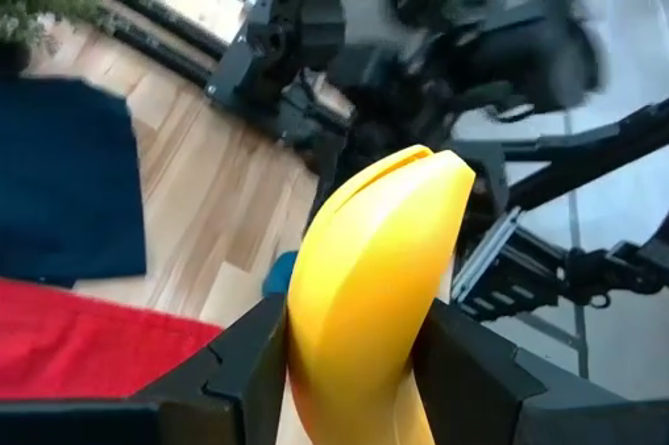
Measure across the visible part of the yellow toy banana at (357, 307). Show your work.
True size ≈ 2.9 cm
Edge pixels: (289, 299), (425, 315)
Size in pixels = sqrt((425 - 289)^2 + (315 - 299)^2) = 137 px
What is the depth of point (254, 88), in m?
0.532
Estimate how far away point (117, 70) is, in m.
0.504
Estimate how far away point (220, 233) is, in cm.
48.8
